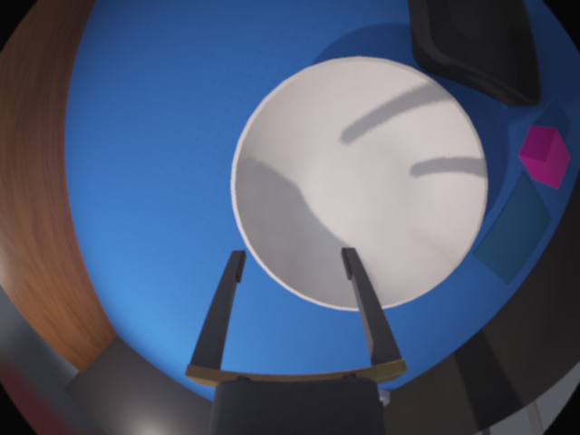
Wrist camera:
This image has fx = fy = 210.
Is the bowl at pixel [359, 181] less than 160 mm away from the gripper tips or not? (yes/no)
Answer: yes
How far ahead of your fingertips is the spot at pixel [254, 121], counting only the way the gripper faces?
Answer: roughly 37 mm
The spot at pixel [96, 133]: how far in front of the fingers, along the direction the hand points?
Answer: roughly 151 mm
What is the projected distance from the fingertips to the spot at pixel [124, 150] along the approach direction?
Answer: roughly 122 mm
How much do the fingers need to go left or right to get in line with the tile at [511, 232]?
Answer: 226 mm to the right
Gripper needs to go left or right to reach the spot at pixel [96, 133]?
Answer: left
